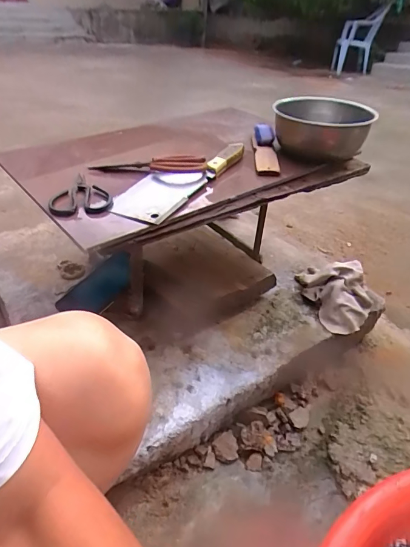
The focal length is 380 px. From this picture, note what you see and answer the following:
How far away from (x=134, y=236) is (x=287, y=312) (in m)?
0.419

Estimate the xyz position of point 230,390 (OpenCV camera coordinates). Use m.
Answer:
(0.041, 0.192, 0.621)

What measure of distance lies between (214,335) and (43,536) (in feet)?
1.746

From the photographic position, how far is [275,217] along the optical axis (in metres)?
1.515

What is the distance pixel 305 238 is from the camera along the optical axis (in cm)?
139.3

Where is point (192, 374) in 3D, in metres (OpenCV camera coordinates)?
(-0.021, 0.172, 0.643)

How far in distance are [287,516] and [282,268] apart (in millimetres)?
518

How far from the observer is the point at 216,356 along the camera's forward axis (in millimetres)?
676

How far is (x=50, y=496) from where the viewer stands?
20.5cm

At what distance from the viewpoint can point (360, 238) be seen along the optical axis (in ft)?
4.628

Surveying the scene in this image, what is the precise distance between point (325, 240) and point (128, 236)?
3.396ft

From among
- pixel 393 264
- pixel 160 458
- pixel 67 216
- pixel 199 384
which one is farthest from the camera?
pixel 393 264

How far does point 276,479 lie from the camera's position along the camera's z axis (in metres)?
0.628

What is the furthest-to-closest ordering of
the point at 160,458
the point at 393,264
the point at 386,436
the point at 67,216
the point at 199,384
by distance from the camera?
the point at 393,264
the point at 386,436
the point at 199,384
the point at 160,458
the point at 67,216

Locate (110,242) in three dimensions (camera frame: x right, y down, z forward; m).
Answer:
(-0.120, -0.040, 0.480)

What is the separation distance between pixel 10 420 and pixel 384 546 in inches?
20.20

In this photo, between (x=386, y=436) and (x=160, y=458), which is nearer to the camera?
(x=160, y=458)

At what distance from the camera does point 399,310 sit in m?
1.067

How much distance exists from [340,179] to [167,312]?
16.27 inches

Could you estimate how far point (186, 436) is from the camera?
0.587m

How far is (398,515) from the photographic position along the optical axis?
0.490 m

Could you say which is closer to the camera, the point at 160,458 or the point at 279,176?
the point at 160,458
